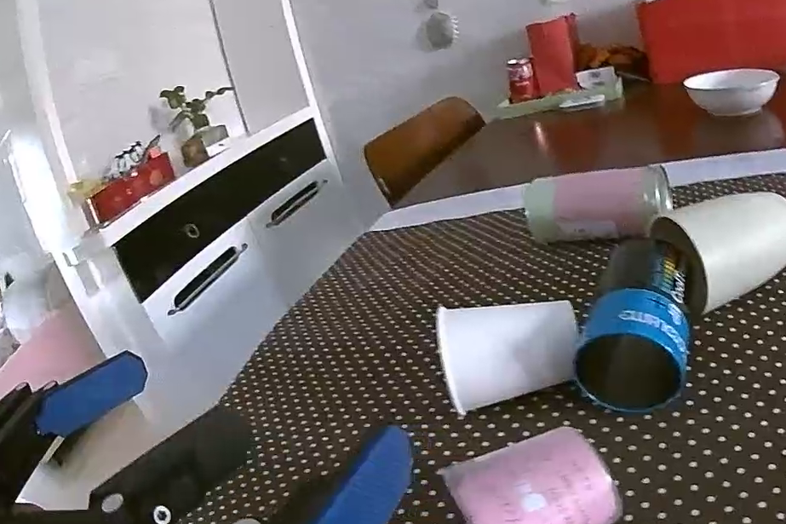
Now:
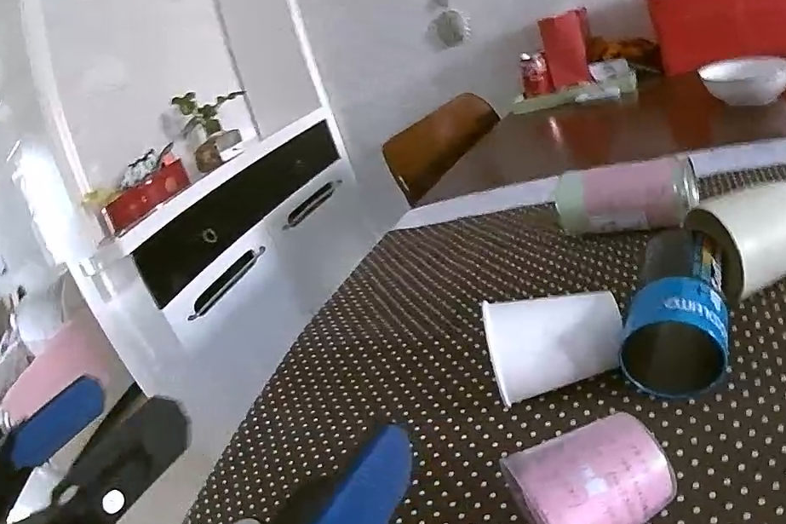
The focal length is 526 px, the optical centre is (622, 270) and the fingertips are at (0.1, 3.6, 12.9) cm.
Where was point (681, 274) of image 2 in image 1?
[640, 286]
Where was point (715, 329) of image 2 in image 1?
[672, 343]
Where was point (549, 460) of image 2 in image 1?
[486, 473]
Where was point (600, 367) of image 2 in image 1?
[557, 378]
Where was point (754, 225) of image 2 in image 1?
[722, 236]
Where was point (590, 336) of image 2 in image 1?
[547, 345]
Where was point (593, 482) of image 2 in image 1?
[531, 498]
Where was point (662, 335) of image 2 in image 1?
[619, 347]
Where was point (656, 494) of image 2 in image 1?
[599, 513]
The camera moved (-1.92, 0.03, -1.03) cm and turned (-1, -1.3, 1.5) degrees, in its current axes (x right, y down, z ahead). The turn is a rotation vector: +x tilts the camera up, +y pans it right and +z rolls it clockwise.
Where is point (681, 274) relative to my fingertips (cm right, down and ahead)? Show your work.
In image 1: (640, 286)
Lens distortion: small
Without the rotation = (640, 286) rotated by (1, 1.3, -1.5) degrees = (652, 276)
Shift in x = 652 - 681 = -29 px
Pixels from centre = 652 - 622 = 30 px
Depth = (focal length × move right - pixels from centre × move ahead) / shift = (526 × (-1.92) - 30 × (-1.03)) / (-29) = (-1009.92 - (-30.9)) / (-29) = -979.02 / (-29) = 33.8 cm
Right of the camera = (x - centre x) × depth / focal length = (681 - 622) × 33.8 / 526 = 3.8 cm
Down from the camera = (y - centre y) × depth / focal length = (274 - 270) × 33.8 / 526 = 0.3 cm
From the fingertips = (right, down, depth) - fingertips = (3.8, 0.3, 33.8) - (0.1, 3.6, 12.9) = (3.7, -3.3, 20.9) cm
Would the fingertips close on that exact spot? no
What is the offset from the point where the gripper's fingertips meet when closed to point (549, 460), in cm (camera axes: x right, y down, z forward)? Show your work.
In image 1: (486, 473)
Lens distortion: too large to triangulate
Depth ≈ 23.4 cm
Right of the camera ≈ -3.4 cm
Down from the camera ≈ 8.9 cm
From the fingertips = (right, down, depth) - fingertips = (-3.4, 8.9, 23.4) - (0.1, 3.6, 12.9) = (-3.5, 5.3, 10.5) cm
Would the fingertips close on that exact spot? no
